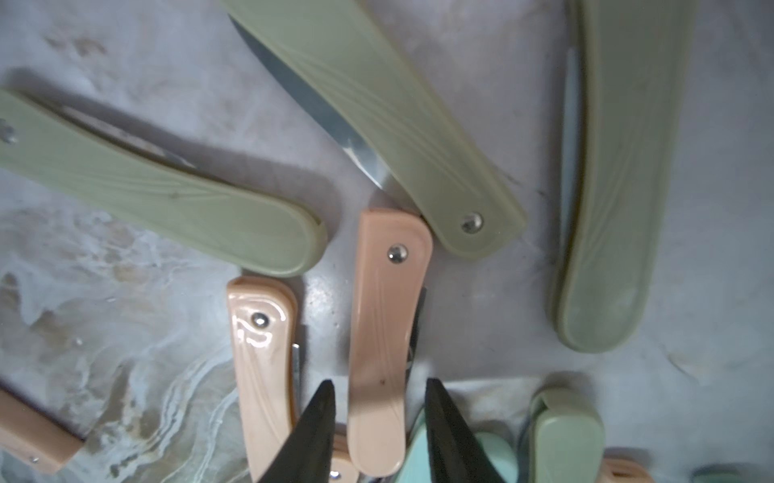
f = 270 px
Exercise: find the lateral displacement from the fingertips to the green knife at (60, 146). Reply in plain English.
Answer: The off-center distance of the green knife at (60, 146) from the gripper centerline is 8.7 cm to the left.
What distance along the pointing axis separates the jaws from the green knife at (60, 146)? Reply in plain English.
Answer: To be level with the green knife at (60, 146), the gripper must still advance 1.2 cm.
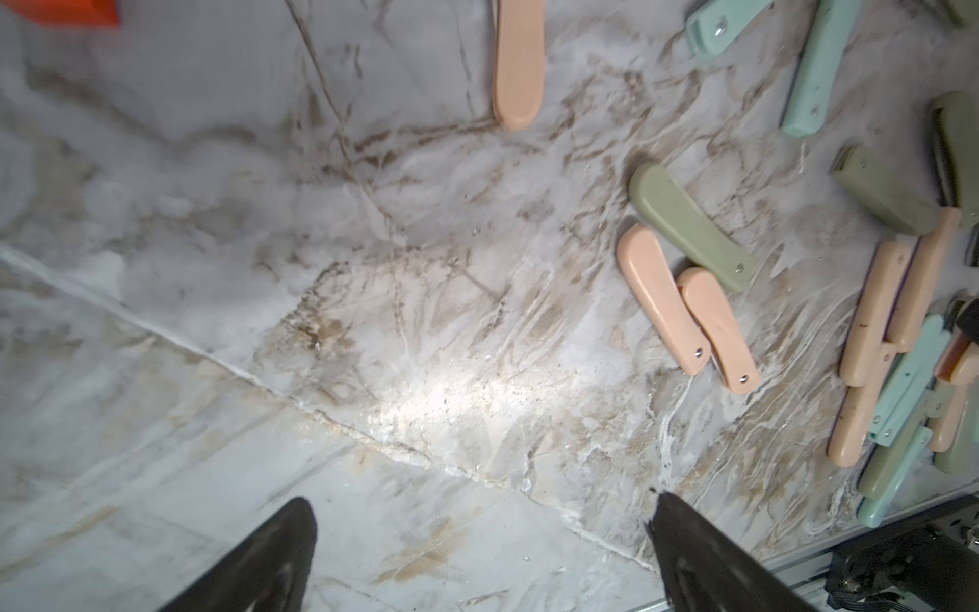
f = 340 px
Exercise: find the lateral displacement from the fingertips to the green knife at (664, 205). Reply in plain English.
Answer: The off-center distance of the green knife at (664, 205) from the gripper centerline is 9.4 cm to the right.
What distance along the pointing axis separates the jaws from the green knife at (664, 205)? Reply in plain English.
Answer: To be level with the green knife at (664, 205), the gripper must still advance 12.2 cm.
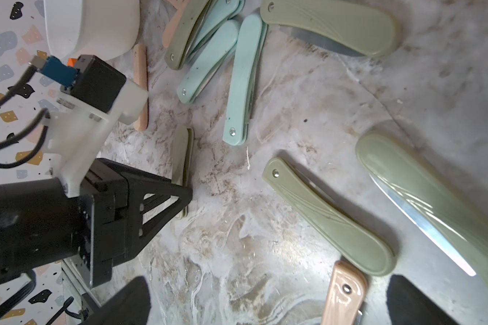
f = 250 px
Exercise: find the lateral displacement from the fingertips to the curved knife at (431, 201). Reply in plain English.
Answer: The off-center distance of the curved knife at (431, 201) from the gripper centerline is 7.7 cm to the right.
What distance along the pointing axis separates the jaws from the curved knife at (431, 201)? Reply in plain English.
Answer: To be level with the curved knife at (431, 201), the gripper must still advance 3.3 cm.
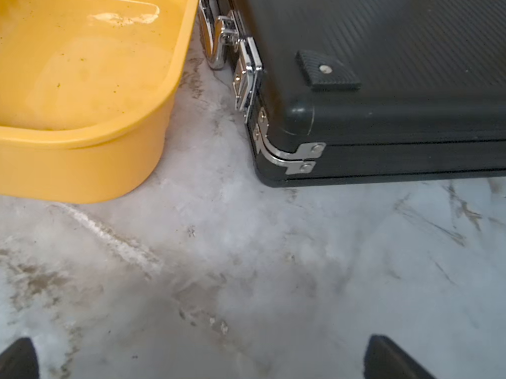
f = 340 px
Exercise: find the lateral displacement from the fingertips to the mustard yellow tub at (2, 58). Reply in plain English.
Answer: The off-center distance of the mustard yellow tub from the gripper centerline is 14.4 cm to the left.
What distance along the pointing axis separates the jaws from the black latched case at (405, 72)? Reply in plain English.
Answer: To be level with the black latched case, the gripper must still advance 11.1 cm.
